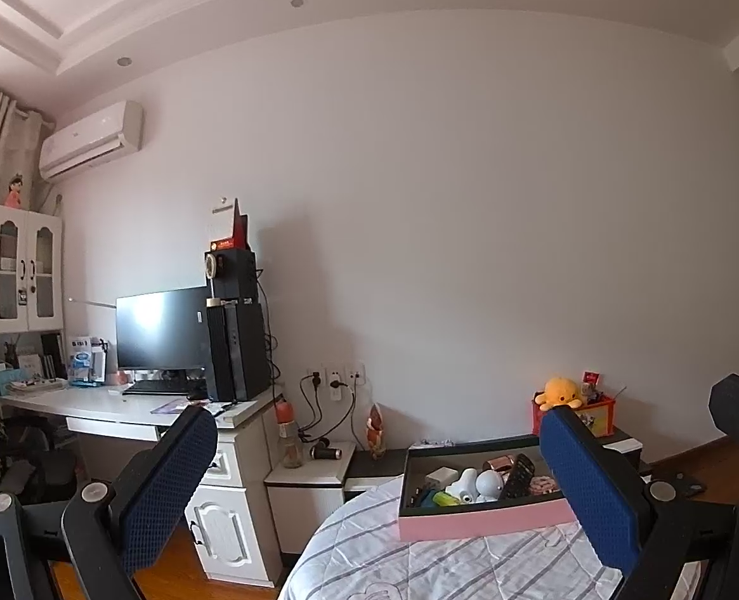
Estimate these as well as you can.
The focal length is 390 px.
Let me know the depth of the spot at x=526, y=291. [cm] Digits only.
160.3
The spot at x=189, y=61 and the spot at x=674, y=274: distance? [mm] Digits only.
2913
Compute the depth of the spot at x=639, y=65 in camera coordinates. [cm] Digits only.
155.8
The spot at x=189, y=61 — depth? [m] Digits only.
1.809
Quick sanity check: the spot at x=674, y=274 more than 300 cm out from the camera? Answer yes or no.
No.
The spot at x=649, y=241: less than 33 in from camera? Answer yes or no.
No.
